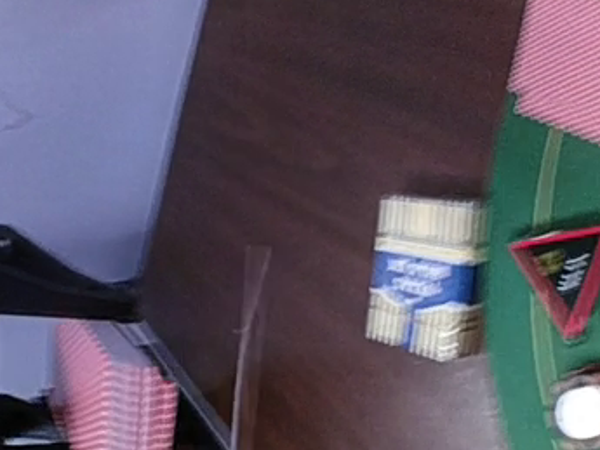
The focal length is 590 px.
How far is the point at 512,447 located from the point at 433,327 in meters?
0.084

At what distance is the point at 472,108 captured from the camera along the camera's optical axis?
1.120 feet

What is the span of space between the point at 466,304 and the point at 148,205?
0.473 m

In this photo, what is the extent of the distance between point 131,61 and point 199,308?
0.278 metres

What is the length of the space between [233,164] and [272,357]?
174mm

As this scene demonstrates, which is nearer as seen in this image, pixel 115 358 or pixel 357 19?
pixel 115 358

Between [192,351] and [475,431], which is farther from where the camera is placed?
[192,351]

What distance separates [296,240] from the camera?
458 millimetres

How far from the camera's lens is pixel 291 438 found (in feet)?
1.476

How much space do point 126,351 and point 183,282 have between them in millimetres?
397

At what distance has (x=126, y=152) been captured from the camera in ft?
2.153

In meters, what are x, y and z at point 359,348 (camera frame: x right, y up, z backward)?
(0.042, -0.085, -0.403)

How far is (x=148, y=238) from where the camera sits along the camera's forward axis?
0.649 metres

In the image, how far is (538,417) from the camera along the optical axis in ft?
0.966

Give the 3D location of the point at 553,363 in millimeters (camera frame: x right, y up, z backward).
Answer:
(137, -71, -290)

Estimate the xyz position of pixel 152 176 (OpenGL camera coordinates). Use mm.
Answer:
(-175, 59, -687)

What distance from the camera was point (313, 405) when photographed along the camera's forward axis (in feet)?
1.420

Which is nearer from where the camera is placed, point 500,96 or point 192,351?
point 500,96

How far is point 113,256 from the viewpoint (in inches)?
27.93

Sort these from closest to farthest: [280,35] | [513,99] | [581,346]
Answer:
[581,346] < [513,99] < [280,35]

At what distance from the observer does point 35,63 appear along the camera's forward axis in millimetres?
554

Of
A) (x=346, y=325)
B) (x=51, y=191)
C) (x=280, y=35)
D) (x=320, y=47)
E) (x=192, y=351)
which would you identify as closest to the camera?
(x=346, y=325)

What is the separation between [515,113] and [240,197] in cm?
26.7
